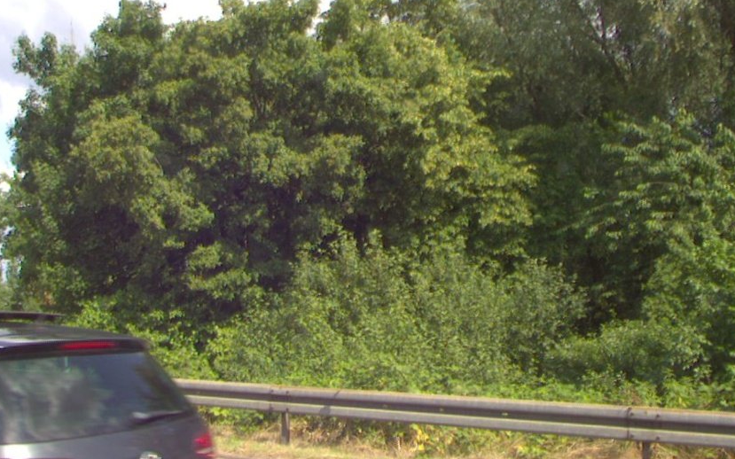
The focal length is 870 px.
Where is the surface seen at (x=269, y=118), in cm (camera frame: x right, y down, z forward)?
(-289, -309, 2540)

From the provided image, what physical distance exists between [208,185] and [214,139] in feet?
3.83

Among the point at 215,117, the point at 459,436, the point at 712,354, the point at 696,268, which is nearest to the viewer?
the point at 459,436

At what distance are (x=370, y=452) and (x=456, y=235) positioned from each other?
15.2m

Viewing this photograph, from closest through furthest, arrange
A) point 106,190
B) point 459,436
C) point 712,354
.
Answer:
point 459,436 → point 712,354 → point 106,190

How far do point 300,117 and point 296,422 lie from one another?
13181 millimetres

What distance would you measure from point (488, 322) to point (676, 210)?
5391 mm

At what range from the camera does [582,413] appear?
861cm

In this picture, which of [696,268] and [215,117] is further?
[215,117]

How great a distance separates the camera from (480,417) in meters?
9.10

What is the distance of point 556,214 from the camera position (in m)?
24.8

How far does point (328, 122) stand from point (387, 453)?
1586 cm

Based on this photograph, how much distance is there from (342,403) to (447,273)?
10.6 meters

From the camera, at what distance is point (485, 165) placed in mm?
24918

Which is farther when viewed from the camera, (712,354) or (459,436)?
(712,354)

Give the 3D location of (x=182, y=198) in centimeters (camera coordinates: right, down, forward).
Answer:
(-451, -72, 2078)

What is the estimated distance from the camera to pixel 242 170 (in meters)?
23.4

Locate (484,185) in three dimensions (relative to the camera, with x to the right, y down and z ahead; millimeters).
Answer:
(3083, -1126, 24577)

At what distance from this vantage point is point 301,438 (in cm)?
1064

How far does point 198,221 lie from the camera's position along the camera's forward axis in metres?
21.1

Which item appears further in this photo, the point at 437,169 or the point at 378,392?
the point at 437,169

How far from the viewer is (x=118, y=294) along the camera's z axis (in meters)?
22.6

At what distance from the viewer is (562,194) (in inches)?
1002
